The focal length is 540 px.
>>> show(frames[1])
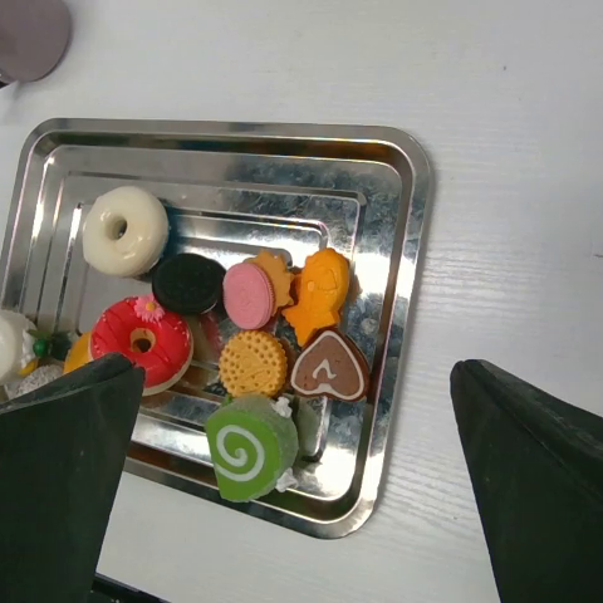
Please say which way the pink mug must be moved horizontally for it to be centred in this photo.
Right
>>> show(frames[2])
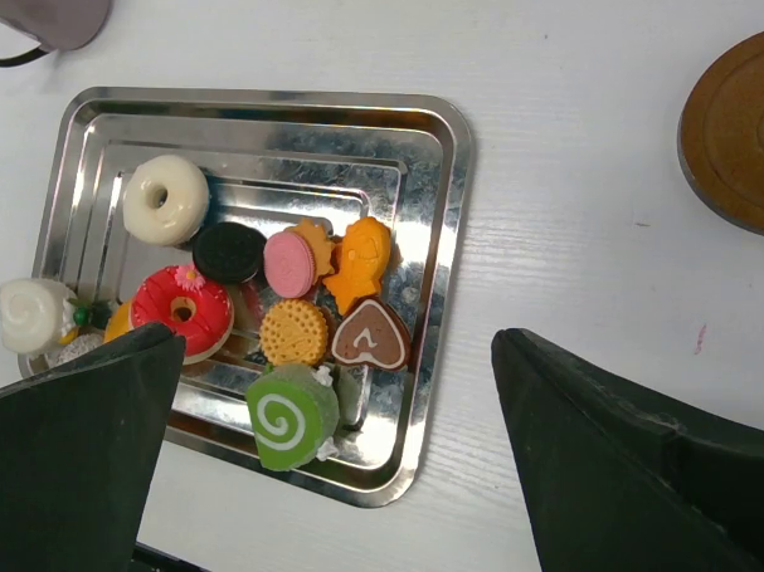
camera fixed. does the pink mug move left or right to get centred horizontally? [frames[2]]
Right
